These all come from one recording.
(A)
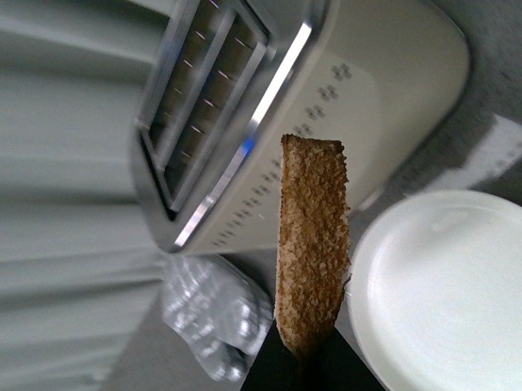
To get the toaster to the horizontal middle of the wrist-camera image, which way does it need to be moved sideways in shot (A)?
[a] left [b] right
[a] left

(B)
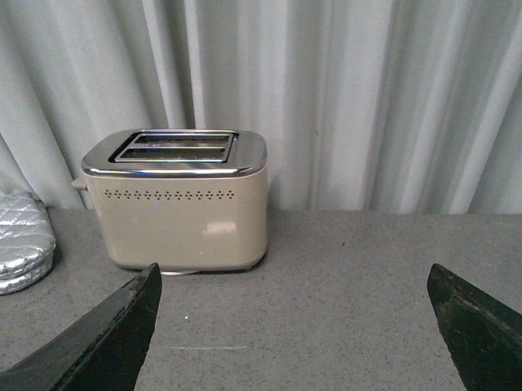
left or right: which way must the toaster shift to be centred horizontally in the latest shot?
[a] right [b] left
[a] right

